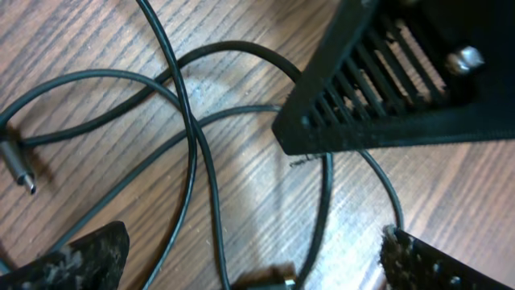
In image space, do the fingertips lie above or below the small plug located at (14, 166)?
Below.
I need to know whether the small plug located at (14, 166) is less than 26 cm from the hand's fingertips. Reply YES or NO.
YES.
